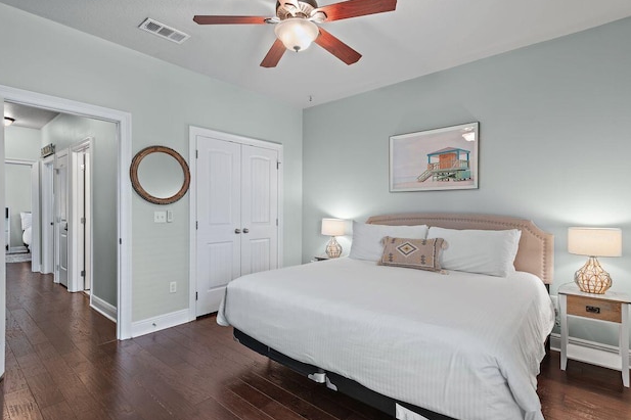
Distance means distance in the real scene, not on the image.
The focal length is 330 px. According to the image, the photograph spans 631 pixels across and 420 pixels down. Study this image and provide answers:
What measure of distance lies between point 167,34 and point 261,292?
233 cm

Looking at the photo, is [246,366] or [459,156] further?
[459,156]

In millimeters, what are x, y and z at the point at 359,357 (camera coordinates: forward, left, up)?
(1773, -235, -788)

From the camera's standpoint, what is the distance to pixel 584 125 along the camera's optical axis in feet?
9.23

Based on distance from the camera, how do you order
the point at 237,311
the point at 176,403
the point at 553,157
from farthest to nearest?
the point at 553,157
the point at 237,311
the point at 176,403

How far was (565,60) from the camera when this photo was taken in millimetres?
2887

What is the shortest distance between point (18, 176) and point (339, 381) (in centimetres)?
1005

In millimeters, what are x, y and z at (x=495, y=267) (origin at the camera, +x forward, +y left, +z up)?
(2762, -1497, -477)

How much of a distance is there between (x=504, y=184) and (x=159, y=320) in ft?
12.2

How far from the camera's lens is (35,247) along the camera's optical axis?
6.15m

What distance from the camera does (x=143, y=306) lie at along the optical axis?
3.28m

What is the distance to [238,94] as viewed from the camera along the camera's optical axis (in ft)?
13.5

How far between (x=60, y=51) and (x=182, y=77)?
1066 millimetres

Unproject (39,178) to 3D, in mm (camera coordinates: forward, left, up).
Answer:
(6034, 5036, 578)

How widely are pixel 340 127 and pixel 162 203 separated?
8.11ft

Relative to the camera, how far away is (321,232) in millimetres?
4586

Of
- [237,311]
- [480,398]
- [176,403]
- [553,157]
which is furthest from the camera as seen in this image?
[553,157]

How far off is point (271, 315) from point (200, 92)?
8.85 feet

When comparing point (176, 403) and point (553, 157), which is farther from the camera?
point (553, 157)

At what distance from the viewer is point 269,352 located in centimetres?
231

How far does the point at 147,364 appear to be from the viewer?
8.67ft

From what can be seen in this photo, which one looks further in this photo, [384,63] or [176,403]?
[384,63]

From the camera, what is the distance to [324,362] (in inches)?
75.9
